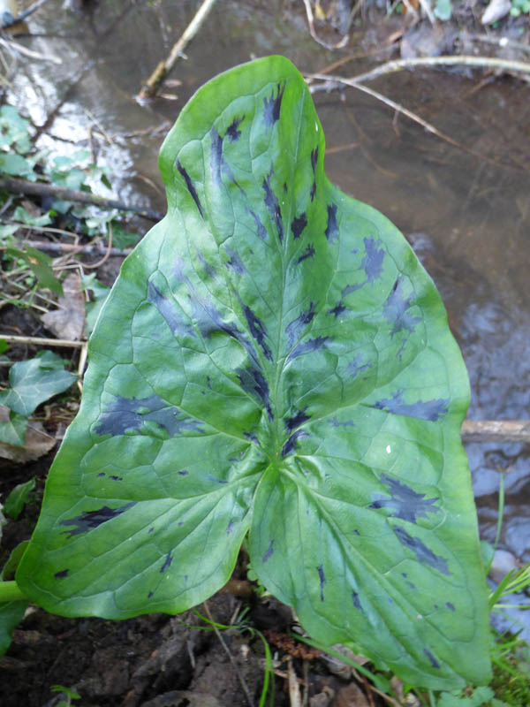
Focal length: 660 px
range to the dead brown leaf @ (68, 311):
0.288 m
